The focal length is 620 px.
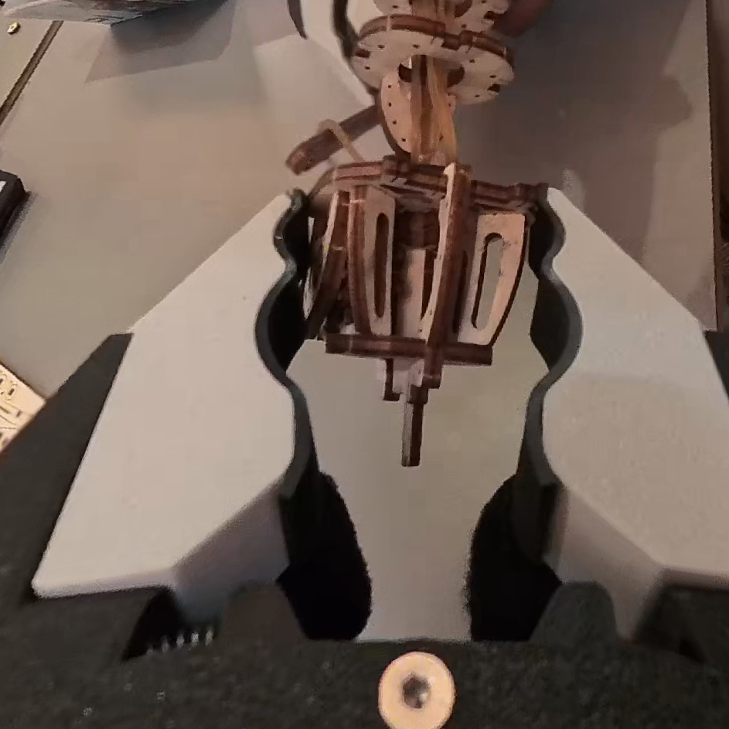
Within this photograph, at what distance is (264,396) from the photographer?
8.5 cm

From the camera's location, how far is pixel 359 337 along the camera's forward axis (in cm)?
11.3

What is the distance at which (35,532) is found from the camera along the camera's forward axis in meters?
0.07

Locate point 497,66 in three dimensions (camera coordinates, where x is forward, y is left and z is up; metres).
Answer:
(0.126, -0.030, 0.066)

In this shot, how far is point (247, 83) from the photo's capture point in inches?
15.06

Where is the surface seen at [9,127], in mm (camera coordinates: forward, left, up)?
(551, 306, 212)

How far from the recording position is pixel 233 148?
364 millimetres

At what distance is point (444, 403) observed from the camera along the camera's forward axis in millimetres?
231

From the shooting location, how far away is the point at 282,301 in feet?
0.34

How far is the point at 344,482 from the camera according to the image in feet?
0.80

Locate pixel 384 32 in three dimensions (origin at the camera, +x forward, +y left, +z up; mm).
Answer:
(120, -4, 69)

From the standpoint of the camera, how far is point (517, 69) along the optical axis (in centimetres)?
26.9
